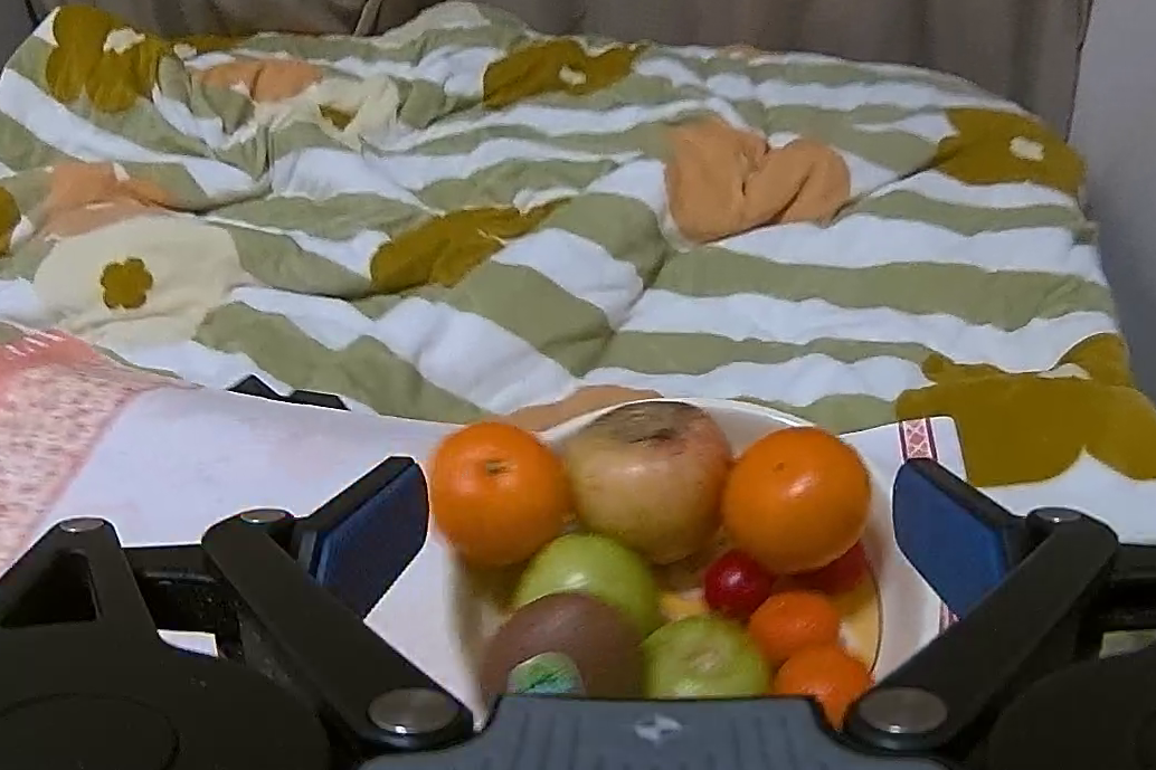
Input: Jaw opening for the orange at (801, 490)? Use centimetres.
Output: 5.8 cm
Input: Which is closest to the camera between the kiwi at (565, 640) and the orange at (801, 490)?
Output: the kiwi
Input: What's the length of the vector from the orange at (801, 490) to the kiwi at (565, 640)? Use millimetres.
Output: 109 mm
